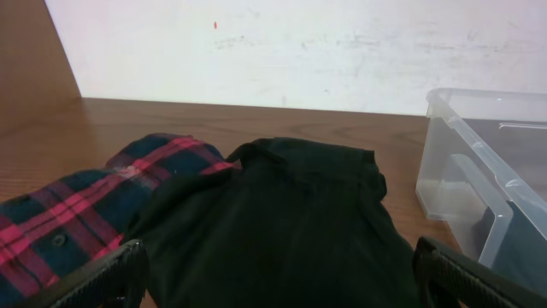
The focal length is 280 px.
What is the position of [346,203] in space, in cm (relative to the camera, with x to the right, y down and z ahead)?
(7.7, 5.2, 30.1)

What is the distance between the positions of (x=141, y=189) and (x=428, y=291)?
0.925ft

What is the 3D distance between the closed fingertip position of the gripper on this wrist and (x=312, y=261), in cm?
16.0

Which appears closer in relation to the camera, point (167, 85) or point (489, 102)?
point (489, 102)

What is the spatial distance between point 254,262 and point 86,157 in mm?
360

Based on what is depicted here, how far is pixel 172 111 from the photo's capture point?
59.1 centimetres

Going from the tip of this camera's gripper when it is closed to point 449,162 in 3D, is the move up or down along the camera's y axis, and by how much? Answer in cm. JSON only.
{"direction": "up", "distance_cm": 2.6}

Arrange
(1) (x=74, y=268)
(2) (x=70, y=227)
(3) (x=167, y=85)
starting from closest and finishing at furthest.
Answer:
(1) (x=74, y=268), (2) (x=70, y=227), (3) (x=167, y=85)

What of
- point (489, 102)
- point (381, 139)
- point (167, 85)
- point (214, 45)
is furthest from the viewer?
point (167, 85)

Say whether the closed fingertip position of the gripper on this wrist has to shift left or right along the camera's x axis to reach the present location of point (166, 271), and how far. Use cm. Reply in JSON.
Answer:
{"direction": "left", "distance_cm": 8.8}

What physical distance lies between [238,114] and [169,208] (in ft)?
1.13

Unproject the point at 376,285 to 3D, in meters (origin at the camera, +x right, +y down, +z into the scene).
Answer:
(0.082, 0.105, 0.223)

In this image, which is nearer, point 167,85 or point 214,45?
point 214,45

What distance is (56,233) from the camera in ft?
0.81

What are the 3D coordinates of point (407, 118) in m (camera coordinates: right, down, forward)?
(0.275, -0.075, 0.575)

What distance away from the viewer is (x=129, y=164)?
330 millimetres

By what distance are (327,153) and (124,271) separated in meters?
0.32

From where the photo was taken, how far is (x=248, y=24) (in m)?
0.53

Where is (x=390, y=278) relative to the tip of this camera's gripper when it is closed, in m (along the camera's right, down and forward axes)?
(0.096, 0.069, 0.133)

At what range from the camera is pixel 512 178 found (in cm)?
20.1

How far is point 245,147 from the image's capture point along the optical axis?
0.40 metres

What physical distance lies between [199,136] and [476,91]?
1.367ft

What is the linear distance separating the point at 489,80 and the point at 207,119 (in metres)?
0.55

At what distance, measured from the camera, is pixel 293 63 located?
0.56 metres

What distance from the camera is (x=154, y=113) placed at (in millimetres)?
581

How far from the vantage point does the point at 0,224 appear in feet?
0.80

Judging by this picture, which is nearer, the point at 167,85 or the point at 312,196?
the point at 312,196
